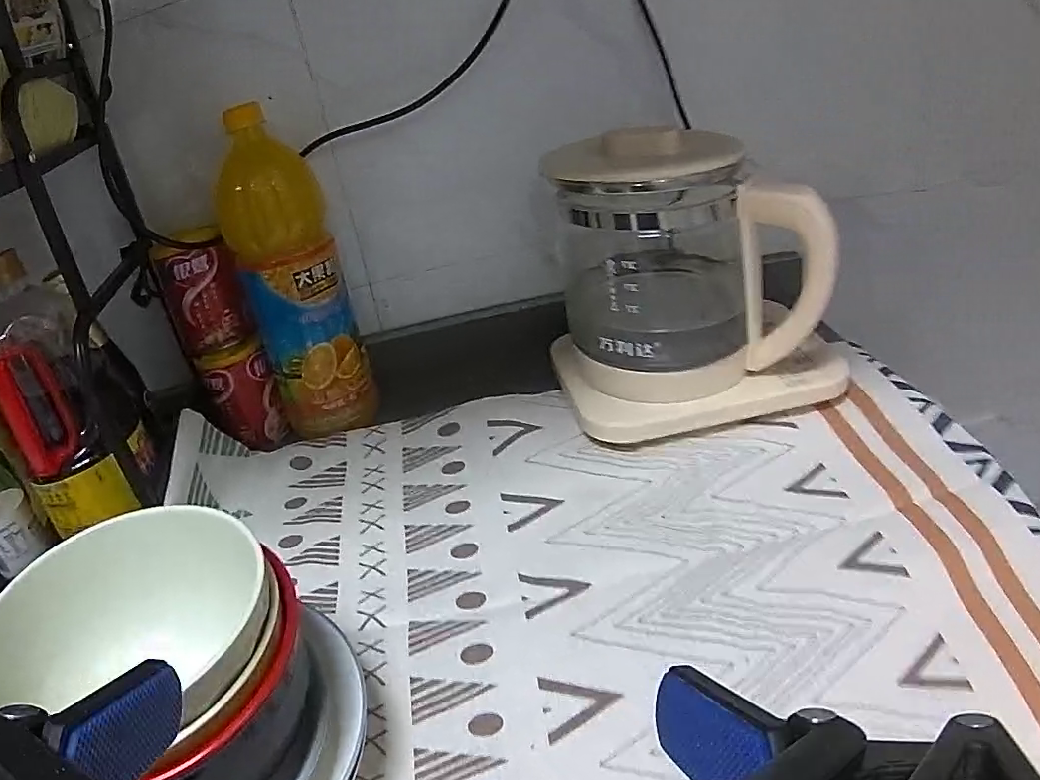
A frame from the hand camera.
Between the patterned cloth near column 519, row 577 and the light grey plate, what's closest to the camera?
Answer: The light grey plate
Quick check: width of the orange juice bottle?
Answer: 7.4 centimeters
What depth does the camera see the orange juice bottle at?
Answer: 50.3 centimeters
